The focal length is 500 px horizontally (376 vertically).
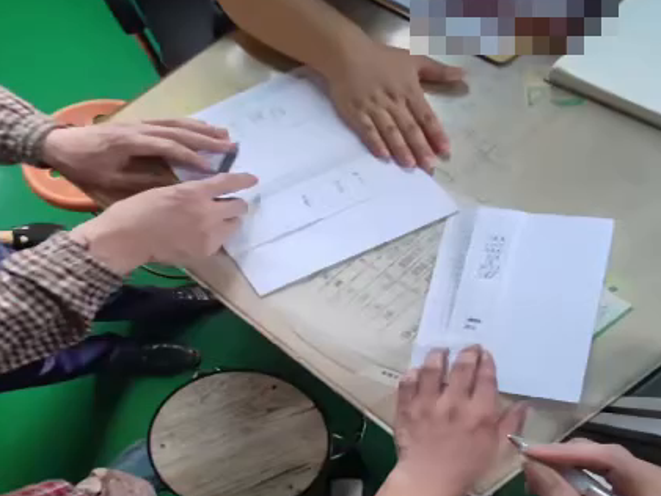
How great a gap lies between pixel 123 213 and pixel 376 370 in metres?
0.269

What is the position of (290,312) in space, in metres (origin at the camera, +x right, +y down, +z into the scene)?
(-0.037, 0.078, 0.451)

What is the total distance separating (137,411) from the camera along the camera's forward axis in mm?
1086

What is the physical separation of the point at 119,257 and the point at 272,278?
0.133 m

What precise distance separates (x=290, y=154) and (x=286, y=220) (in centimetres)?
8.9

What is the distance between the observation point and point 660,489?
22.5 centimetres

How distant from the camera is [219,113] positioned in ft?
1.796

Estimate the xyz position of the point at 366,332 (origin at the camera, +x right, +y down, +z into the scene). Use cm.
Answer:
(3.2, 10.0, 43.3)

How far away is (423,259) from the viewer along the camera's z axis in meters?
0.462

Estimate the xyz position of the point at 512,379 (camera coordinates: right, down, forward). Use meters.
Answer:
(0.152, 0.144, 0.397)

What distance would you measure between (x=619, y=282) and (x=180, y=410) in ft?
2.007

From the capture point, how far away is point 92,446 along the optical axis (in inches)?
43.71

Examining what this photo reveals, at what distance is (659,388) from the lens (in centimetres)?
40.0

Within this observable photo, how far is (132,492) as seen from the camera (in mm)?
943

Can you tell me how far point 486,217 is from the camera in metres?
0.469

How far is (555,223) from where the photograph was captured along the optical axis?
45.5 centimetres
